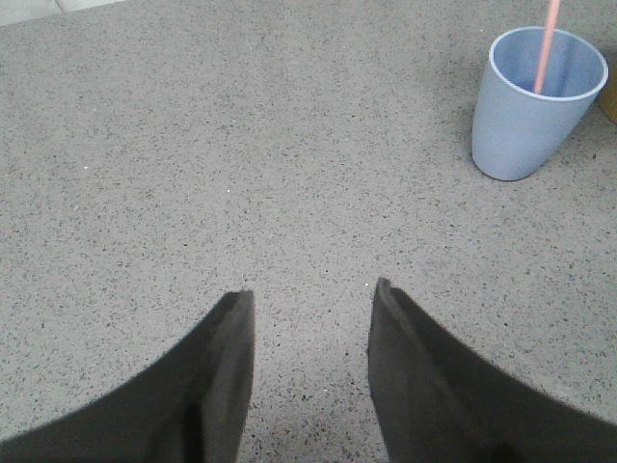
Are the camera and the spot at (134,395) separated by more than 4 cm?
yes

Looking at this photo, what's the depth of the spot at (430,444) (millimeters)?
79 mm

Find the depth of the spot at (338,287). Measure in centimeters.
35.7 cm

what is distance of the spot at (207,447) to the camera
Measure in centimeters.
7.9 cm

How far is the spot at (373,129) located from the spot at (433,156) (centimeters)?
6.2 cm

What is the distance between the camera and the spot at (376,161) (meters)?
0.424 m

